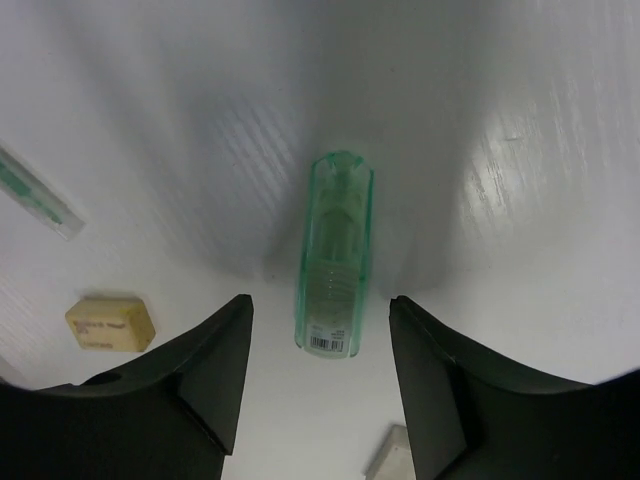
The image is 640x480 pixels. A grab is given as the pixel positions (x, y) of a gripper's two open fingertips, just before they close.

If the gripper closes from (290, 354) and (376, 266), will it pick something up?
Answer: No

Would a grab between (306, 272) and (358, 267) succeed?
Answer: No

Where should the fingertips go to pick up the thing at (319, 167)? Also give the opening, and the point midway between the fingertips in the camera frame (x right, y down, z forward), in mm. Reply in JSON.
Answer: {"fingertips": [[273, 273], [394, 266]], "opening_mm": 46, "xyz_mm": [2, 9, 148]}

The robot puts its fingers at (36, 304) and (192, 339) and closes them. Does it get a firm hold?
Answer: Yes

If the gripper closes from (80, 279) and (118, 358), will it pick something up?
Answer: Yes

